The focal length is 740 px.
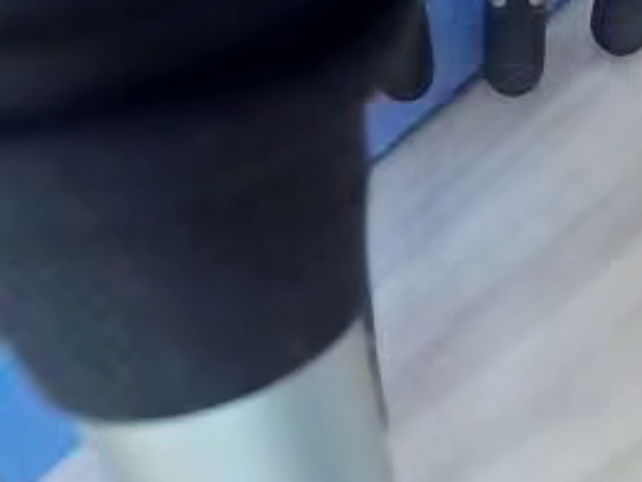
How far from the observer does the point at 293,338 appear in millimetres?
64

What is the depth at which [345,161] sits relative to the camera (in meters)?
0.059

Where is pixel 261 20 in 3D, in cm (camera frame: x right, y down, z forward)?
(-0.4, -1.4, 5.0)

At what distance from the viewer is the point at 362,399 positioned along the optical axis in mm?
72

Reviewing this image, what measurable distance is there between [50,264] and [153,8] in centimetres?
2.0

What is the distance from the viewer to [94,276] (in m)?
0.057

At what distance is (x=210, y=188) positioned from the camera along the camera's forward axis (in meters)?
0.052

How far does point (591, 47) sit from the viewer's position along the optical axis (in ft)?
0.553

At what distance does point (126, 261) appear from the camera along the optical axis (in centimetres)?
5.6

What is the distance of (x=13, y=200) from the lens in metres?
0.052

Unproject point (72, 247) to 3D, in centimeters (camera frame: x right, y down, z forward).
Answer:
(-1.7, 0.0, 5.5)

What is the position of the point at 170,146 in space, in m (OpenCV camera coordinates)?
(-0.009, -0.006, 0.050)

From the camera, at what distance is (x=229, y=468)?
0.066 m
